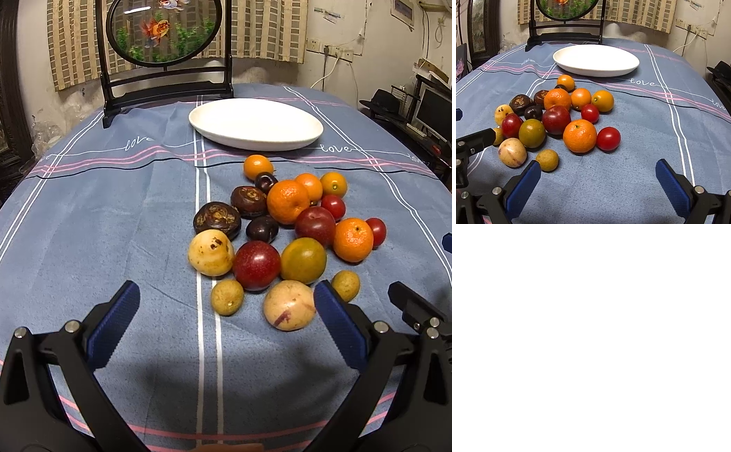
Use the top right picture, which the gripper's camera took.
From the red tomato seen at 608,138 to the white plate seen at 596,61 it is 31 centimeters.
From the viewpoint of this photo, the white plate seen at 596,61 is 42 centimeters away.
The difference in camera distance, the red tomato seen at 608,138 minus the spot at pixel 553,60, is -25 centimeters.
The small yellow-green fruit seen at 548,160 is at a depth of 14 centimeters.
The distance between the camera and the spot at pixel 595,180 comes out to 15 centimeters.
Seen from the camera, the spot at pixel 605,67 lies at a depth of 38 centimeters.
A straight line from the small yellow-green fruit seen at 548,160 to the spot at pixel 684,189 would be 13 centimeters long.
